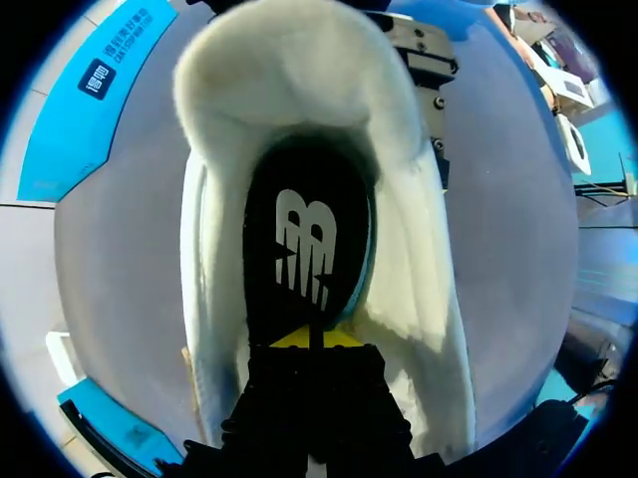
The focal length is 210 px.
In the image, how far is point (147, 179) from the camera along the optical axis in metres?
0.145

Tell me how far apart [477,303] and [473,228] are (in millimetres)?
62

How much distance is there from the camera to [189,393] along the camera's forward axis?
14.8 cm

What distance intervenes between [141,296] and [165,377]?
96 millimetres

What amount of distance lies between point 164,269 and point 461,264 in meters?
0.238

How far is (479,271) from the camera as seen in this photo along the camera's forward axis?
13.1 centimetres

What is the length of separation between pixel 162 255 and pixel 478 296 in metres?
0.265

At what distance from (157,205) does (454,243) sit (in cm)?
24.4

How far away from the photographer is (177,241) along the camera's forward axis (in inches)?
5.64

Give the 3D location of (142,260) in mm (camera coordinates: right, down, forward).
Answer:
(-164, 16, 147)

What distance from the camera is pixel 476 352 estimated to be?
0.433 ft

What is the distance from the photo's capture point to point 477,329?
0.132m

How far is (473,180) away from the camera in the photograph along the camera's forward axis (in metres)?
0.129

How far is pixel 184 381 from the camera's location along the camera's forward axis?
148 mm

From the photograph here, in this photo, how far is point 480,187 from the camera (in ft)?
0.422

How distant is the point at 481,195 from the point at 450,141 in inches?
1.98

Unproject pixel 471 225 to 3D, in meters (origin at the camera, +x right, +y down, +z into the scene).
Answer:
(0.118, -0.014, 0.130)

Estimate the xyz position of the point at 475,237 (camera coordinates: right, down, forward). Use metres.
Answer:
(0.122, -0.005, 0.130)
